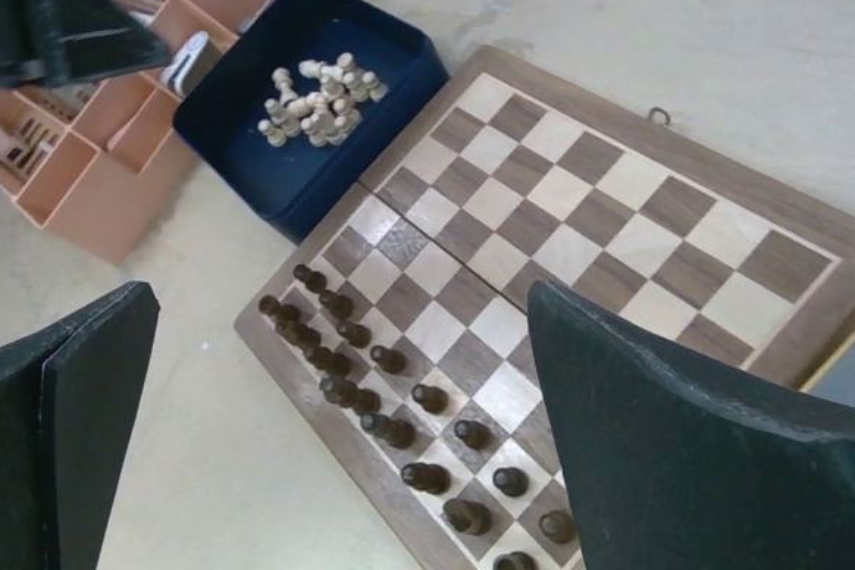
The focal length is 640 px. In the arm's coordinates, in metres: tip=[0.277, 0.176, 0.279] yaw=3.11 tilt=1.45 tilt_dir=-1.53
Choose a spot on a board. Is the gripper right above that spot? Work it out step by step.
Board: at (739, 268)
Spot straight below the gripper: (571, 472)
Gap right in the image: about 0.108 m
Gap up in the image: about 0.090 m
Image right, in the arm's axes = (cos(yaw), sin(yaw)) = (cos(3.11), sin(3.11)) = (-1.000, 0.032)
Image up, in the arm's axes = (-sin(yaw), cos(yaw)) = (-0.032, -1.000)
Move = gap right * image right + gap up * image up = 0.108 * (-1.000, 0.032) + 0.090 * (-0.032, -1.000) = (-0.111, -0.087) m
New position = tip + move = (0.277, 0.176) + (-0.111, -0.087) = (0.166, 0.089) m
Distance to move = sqrt((-0.111)^2 + (-0.087)^2) = 0.141 m
Lined up (within 0.02 m)? 0.141 >= 0.02, so no
